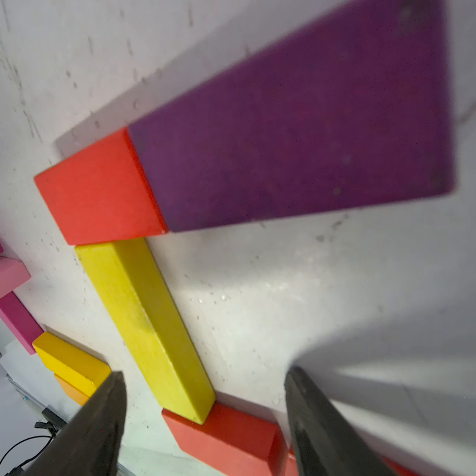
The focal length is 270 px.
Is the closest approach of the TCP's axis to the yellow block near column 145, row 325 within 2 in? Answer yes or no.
yes
